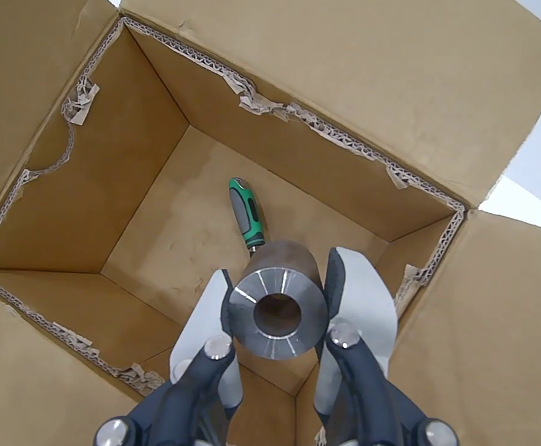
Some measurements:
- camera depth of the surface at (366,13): 20.1 cm
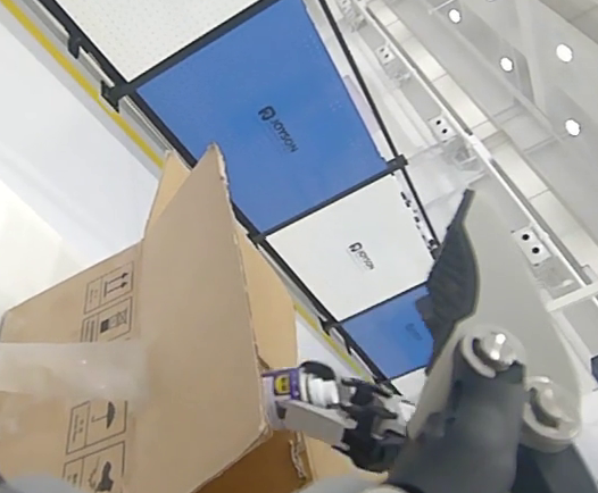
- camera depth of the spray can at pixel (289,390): 44.8 cm
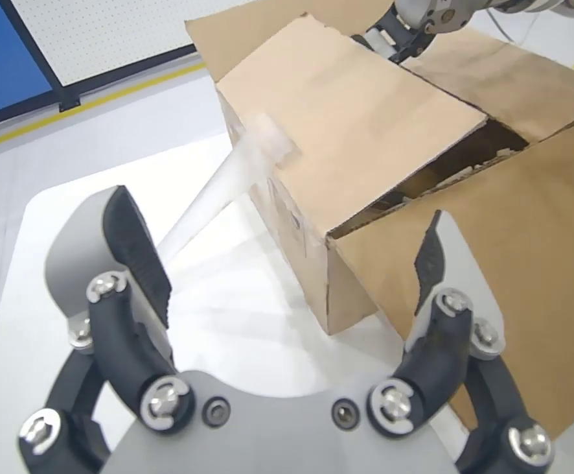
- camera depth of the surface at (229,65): 31.4 cm
